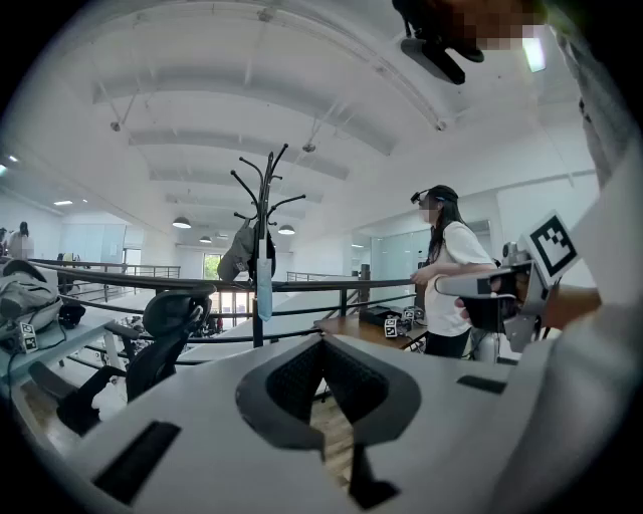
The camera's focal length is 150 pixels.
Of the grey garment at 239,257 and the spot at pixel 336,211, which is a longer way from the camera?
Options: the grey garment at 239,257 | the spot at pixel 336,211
the spot at pixel 336,211
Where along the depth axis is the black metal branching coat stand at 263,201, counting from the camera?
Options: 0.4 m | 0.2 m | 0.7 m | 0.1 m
0.7 m
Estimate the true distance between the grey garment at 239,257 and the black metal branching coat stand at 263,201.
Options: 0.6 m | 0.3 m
0.3 m
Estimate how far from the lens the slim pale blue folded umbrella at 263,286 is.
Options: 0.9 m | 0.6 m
0.6 m
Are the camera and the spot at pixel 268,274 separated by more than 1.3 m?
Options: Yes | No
No
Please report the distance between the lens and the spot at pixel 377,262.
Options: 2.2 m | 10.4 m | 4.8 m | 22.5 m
4.8 m
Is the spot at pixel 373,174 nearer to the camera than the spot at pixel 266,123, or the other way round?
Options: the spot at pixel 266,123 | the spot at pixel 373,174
the spot at pixel 266,123
